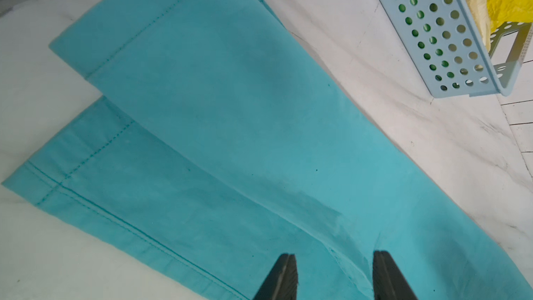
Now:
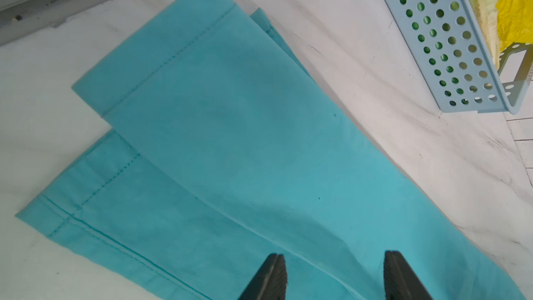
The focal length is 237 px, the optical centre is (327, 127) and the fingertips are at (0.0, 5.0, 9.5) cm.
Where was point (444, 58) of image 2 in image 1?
[433, 41]
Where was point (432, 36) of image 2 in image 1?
[419, 18]
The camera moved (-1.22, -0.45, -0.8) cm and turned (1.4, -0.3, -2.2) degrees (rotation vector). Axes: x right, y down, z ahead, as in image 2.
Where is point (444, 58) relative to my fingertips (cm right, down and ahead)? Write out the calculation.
Match in image 1: (433, 41)
Lens distortion: small
With the camera's turn undone = (433, 41) rotated by (-1.4, 0.3, 2.2) degrees = (437, 51)
Disparity in x = 437 - 444 = -7 px, too small to triangulate
Depth ≈ 27.4 cm
Right of the camera ≈ 13.5 cm
Down from the camera ≈ -7.4 cm
Offset = (right, down, depth) - fingertips = (13.5, -7.4, 27.4) - (0.0, 5.0, 9.5) = (13.5, -12.4, 17.9) cm
If I closed now, would that point be between the fingertips? no
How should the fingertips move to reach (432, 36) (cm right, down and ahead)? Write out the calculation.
Match in image 1: (419, 18)
Lens distortion: small
With the camera's turn undone = (419, 18) rotated by (-1.4, 0.3, 2.2) degrees = (423, 28)
Disparity in x = 423 - 432 = -9 px, too small to triangulate
Depth ≈ 26.4 cm
Right of the camera ≈ 11.6 cm
Down from the camera ≈ -9.5 cm
Offset = (right, down, depth) - fingertips = (11.6, -9.5, 26.4) - (0.0, 5.0, 9.5) = (11.6, -14.5, 16.9) cm
If I closed now, would that point be between the fingertips? no
